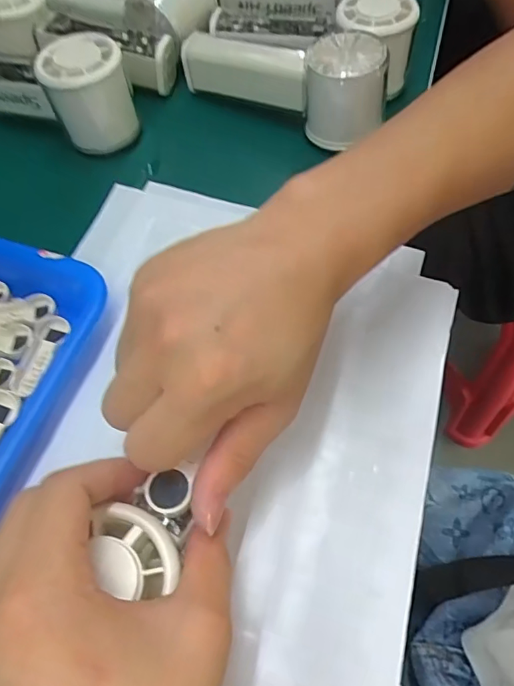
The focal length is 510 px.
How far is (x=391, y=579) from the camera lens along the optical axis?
0.232 meters

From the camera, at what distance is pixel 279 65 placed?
14.06 inches

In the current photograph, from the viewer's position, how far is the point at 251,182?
394 millimetres

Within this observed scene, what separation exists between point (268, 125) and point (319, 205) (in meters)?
0.205

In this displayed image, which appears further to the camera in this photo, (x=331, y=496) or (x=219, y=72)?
(x=219, y=72)

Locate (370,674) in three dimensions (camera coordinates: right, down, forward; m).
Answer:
(0.048, 0.139, 0.213)

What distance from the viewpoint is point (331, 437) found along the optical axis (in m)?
0.264

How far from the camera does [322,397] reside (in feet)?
0.901

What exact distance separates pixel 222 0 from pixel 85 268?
28.9 cm

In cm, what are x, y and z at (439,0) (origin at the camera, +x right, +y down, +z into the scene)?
(16.0, -30.0, 44.6)

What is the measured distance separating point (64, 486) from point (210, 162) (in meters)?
0.295

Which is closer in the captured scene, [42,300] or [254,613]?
[254,613]

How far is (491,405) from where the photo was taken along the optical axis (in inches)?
36.34

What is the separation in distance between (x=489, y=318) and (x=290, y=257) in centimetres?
50.8

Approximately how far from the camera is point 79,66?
0.329 m

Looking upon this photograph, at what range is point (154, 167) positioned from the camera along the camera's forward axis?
1.341ft

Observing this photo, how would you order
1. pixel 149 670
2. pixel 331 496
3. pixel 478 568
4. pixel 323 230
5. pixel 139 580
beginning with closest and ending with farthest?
pixel 149 670 → pixel 139 580 → pixel 323 230 → pixel 331 496 → pixel 478 568

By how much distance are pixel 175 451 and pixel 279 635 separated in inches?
4.00

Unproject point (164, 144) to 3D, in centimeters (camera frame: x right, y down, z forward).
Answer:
(-7.4, -15.7, 40.3)

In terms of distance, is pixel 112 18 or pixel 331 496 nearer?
pixel 331 496

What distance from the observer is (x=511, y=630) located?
337 millimetres

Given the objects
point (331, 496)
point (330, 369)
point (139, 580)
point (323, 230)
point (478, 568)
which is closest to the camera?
point (139, 580)

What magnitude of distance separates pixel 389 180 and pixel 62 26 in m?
0.312
